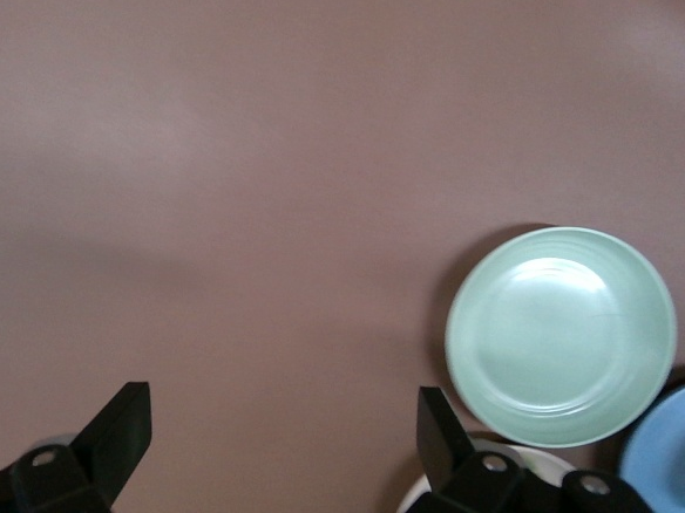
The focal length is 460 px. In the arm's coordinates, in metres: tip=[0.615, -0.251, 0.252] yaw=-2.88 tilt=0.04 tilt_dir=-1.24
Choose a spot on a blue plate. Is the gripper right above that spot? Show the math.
Blue plate: pixel (652, 466)
Going straight down, the gripper lands at: (303, 291)
Error right in the picture ≈ 0.317 m
Error up in the picture ≈ -0.167 m
Picture right, in the arm's axes = (cos(yaw), sin(yaw)) = (cos(-2.88), sin(-2.88)) = (-0.966, -0.259)
Picture up, in the arm's axes = (-sin(yaw), cos(yaw)) = (0.259, -0.966)
Move = error right · picture right + error up · picture up = 0.317 · (-0.966, -0.259) + (-0.167) · (0.259, -0.966) = (-0.349, 0.079) m
Target = tip + move = (0.615, -0.251) + (-0.349, 0.079) = (0.266, -0.172) m
Distance to move = √((-0.349)² + 0.079²) = 0.358 m
Lined up (within 0.02 m)? 0.358 ≥ 0.02, so no
